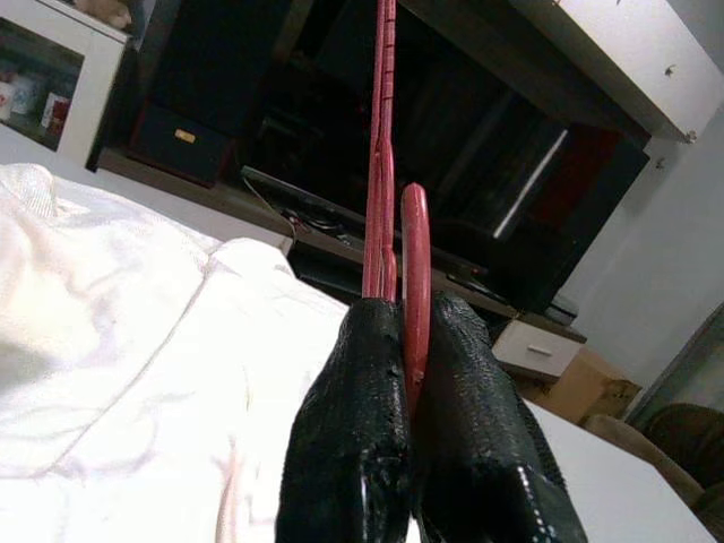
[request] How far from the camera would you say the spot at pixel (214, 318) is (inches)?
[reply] About 15.2 in.
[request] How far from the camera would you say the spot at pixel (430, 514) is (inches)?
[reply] About 2.4 in.
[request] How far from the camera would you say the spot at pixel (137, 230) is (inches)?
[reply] About 18.3 in.
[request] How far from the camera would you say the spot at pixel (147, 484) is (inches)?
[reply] About 8.7 in.
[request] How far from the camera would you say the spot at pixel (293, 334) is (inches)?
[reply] About 18.5 in.
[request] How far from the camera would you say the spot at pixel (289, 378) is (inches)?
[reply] About 15.7 in.
